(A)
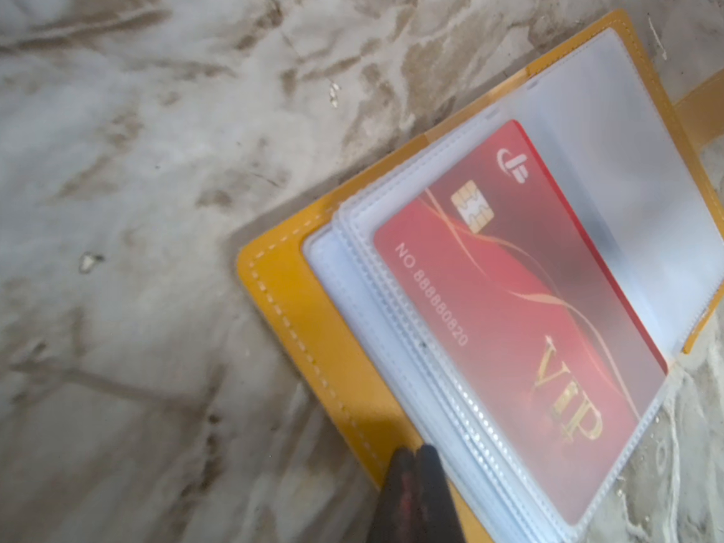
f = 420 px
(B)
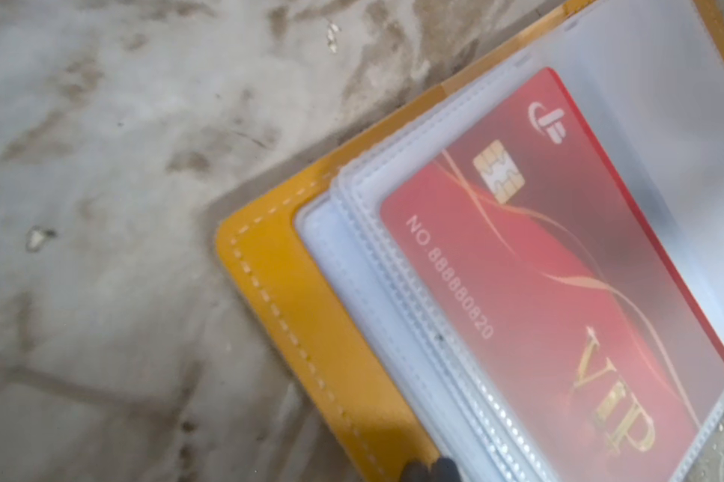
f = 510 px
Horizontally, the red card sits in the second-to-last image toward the right.
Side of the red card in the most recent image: right.
